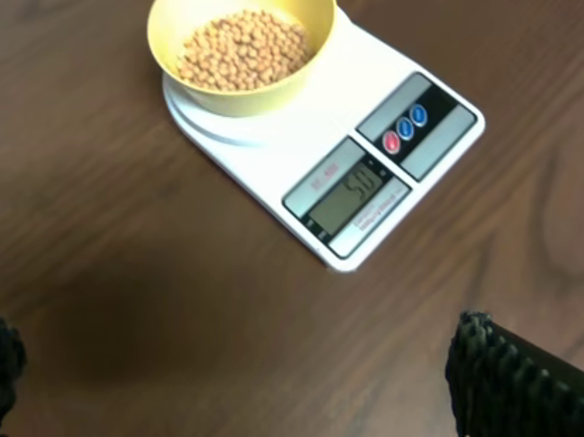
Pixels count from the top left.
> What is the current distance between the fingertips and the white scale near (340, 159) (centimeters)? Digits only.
22.4
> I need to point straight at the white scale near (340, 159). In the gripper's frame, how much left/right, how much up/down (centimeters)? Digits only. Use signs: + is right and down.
6.8, 4.7
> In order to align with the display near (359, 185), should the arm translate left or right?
right
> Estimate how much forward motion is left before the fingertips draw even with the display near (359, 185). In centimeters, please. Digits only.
19.5
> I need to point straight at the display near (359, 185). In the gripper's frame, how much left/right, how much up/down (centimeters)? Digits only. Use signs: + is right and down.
7.8, 5.9
